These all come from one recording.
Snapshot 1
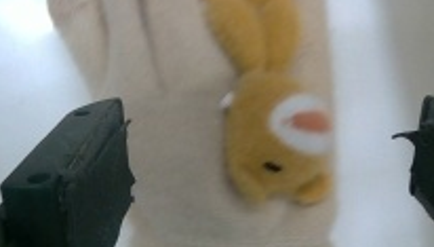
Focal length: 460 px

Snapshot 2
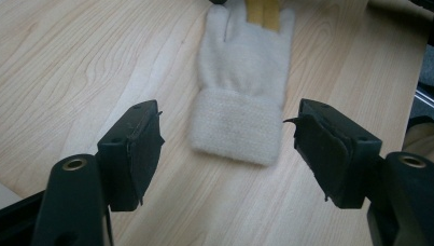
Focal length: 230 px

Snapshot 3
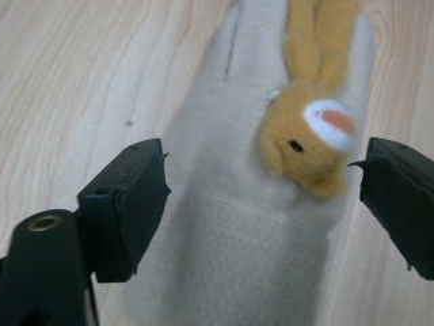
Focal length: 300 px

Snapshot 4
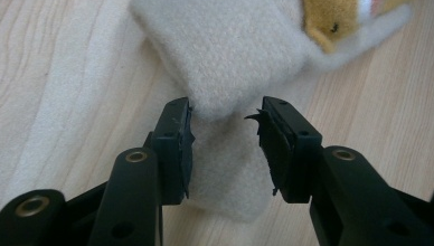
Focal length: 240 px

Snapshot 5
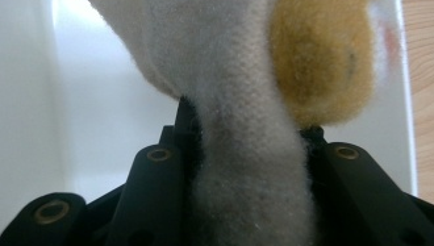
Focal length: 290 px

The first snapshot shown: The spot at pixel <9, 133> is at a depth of 0.189 meters.
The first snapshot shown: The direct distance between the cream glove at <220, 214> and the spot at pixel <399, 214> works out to 0.088 meters.
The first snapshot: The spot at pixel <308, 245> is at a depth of 0.156 meters.
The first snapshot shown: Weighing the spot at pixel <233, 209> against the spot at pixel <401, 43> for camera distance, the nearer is the spot at pixel <233, 209>.
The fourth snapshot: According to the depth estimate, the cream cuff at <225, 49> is 0.099 meters from the camera.
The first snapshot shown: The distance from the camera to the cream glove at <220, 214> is 0.156 meters.
